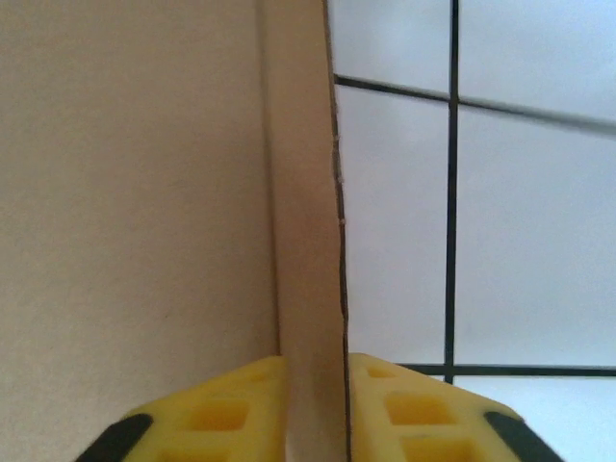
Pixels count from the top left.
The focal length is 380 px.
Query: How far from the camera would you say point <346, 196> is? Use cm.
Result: 13.2 cm
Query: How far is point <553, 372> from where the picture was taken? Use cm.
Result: 14.2 cm
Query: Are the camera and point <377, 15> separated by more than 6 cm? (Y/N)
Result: Y
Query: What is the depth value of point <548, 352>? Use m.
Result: 0.142 m
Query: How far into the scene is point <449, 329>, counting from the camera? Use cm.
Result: 13.5 cm
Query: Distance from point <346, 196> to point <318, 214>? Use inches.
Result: 0.5 in
